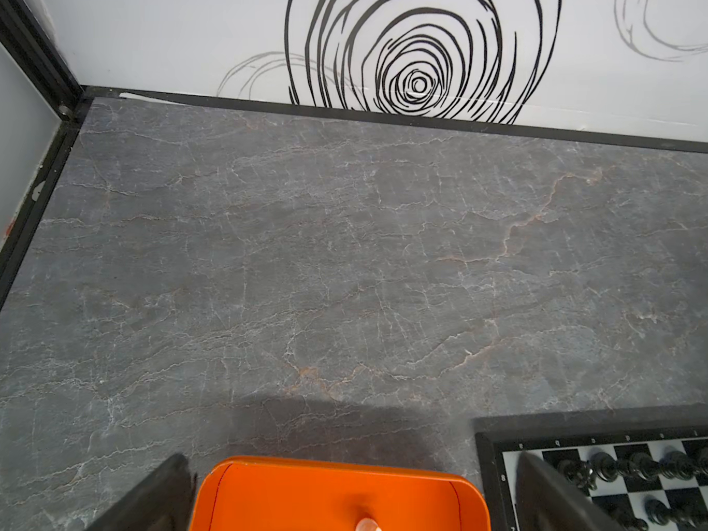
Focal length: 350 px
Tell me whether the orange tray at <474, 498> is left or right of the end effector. right
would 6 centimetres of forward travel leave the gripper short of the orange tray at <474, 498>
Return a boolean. true
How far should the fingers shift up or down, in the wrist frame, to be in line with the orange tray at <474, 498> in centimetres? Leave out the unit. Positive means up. -14.4
